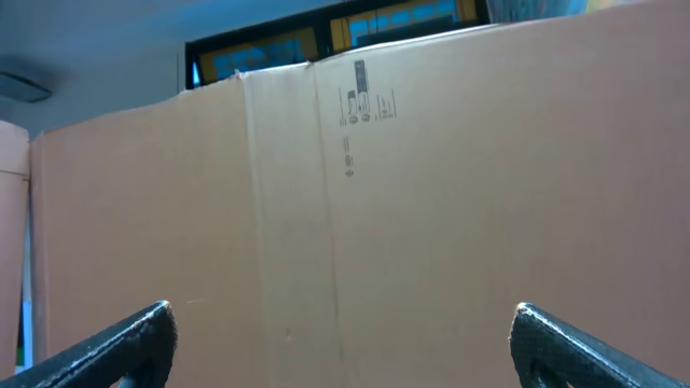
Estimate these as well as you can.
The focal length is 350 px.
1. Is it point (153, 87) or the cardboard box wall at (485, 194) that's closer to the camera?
the cardboard box wall at (485, 194)
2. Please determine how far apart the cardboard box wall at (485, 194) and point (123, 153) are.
789 mm
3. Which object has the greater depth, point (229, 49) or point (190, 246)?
point (229, 49)
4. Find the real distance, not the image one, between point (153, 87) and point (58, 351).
2324 mm
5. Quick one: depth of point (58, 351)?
824 mm
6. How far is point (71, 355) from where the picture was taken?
65 mm
